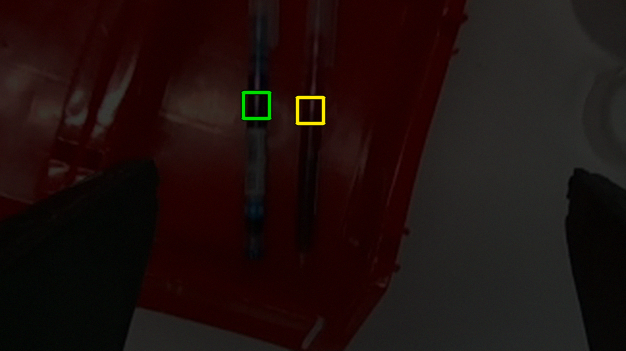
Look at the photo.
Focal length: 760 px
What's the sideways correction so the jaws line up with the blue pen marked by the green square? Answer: That's 0.055 meters to the left.
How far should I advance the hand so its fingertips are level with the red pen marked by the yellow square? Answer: Something like 0.138 meters.
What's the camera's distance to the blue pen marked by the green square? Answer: The camera is 0.347 meters from the blue pen marked by the green square.
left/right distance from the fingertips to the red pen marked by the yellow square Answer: 0.031 meters to the left to line up with the red pen marked by the yellow square.
